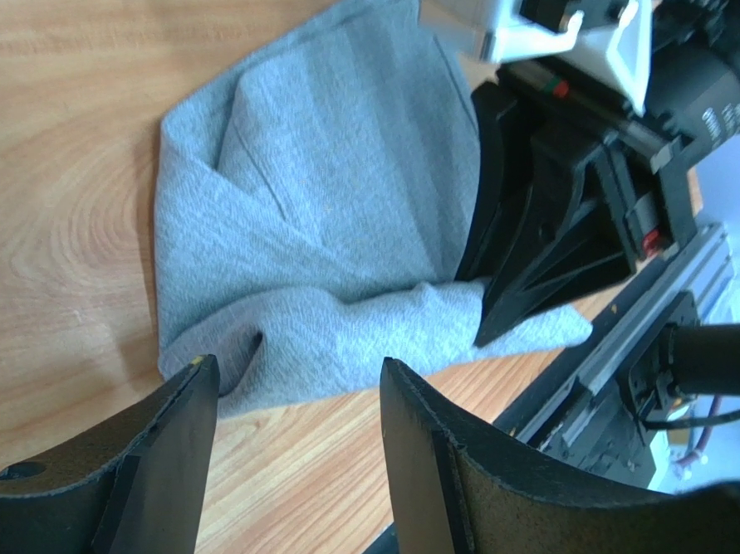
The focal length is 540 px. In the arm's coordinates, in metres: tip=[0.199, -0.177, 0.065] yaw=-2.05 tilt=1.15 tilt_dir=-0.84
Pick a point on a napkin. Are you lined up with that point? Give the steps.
Napkin: pixel (323, 236)
Spot straight below the gripper: (195, 374)
Error right in the picture ≈ 0.059 m
Error up in the picture ≈ 0.062 m
Picture right, in the arm's axes = (cos(yaw), sin(yaw)) = (cos(-2.05), sin(-2.05)) = (-0.461, -0.887)
Picture up, in the arm's axes = (-sin(yaw), cos(yaw)) = (0.887, -0.461)
Move = error right × picture right + error up × picture up = 0.059 × (-0.461, -0.887) + 0.062 × (0.887, -0.461) = (0.028, -0.081) m
Goal = tip + move = (0.199, -0.177) + (0.028, -0.081) = (0.227, -0.258) m
Length of the move = √(0.028² + (-0.081)²) = 0.086 m
Lined up (within 0.02 m)? 0.086 ≥ 0.02, so no
